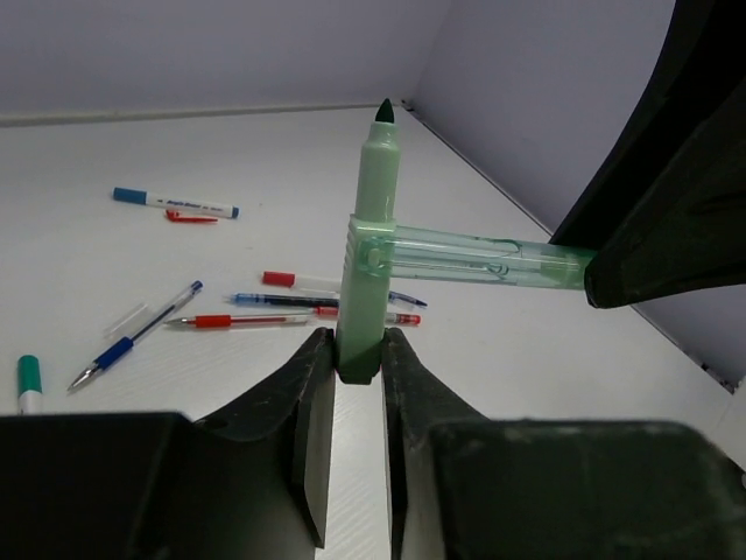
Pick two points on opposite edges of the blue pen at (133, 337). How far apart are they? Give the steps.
Real size ~ 13.4 cm
Edges: (68, 390), (201, 284)
Size in pixels = sqrt((201 - 68)**2 + (390 - 284)**2) = 170 px
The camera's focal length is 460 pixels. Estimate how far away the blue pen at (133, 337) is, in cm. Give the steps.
Distance = focal length * real size / size in pixels = 460 * 13.4 / 170 = 36.3 cm
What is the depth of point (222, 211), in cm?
48.9
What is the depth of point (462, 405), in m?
0.082
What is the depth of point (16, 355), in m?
0.323
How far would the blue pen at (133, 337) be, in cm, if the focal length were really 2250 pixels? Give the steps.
Distance = focal length * real size / size in pixels = 2250 * 13.4 / 170 = 177.4 cm
